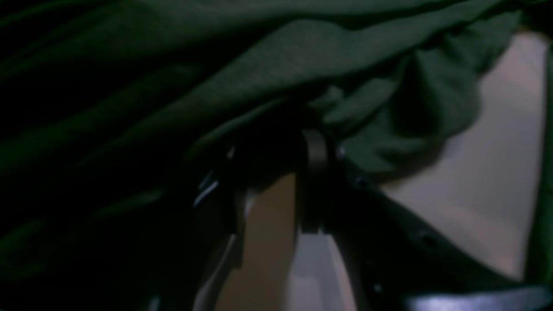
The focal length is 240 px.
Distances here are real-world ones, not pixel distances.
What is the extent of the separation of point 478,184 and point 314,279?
107 mm

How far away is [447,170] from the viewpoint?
5.15 inches

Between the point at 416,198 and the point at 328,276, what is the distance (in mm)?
60

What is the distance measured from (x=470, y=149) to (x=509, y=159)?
0.092ft

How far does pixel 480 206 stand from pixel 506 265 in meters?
0.035

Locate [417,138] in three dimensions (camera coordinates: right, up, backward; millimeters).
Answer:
(73, 9, -124)

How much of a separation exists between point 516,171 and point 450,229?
0.061m

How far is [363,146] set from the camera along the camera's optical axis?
12.1 cm

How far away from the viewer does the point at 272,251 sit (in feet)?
0.354

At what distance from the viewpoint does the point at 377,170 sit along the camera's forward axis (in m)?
0.119

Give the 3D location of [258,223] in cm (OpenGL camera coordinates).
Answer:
(-0.8, -3.0, -10.9)

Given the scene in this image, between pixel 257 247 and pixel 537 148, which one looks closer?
pixel 257 247

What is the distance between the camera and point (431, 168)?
0.129 metres

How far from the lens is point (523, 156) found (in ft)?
0.467

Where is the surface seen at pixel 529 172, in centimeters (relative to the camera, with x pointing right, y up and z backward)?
(15.2, -1.0, -14.1)

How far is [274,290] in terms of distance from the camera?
0.344 feet

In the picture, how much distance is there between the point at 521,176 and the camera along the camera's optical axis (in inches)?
5.49

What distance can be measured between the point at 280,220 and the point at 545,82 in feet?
0.654

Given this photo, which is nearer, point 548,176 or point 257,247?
point 257,247

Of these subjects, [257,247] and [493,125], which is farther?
[493,125]

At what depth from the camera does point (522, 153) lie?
0.143 metres
